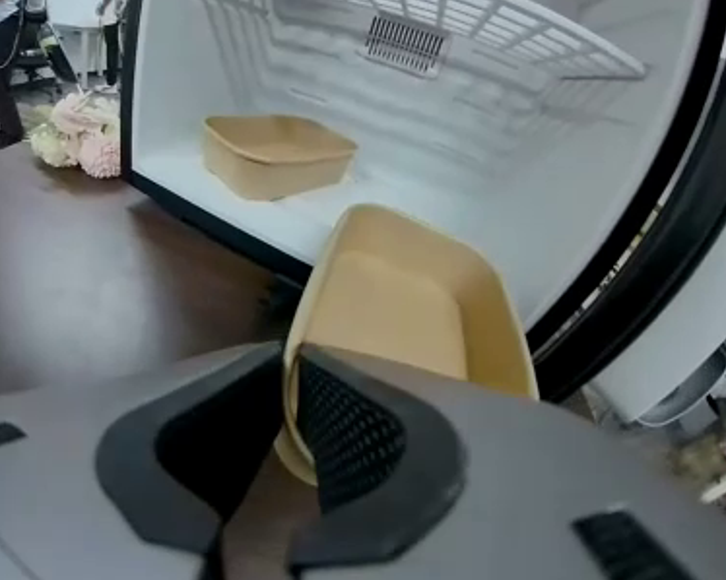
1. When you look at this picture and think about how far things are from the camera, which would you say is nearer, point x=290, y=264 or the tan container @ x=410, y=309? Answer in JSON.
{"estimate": "tan container @ x=410, y=309"}
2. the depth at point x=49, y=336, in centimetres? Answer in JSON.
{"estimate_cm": 13.7}
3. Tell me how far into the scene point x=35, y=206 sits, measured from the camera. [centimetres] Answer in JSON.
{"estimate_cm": 17.8}
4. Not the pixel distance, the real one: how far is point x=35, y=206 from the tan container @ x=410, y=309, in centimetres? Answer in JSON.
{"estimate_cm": 36.7}
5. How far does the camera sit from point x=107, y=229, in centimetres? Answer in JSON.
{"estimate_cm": 21.3}
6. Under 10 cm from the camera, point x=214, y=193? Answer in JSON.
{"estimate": false}
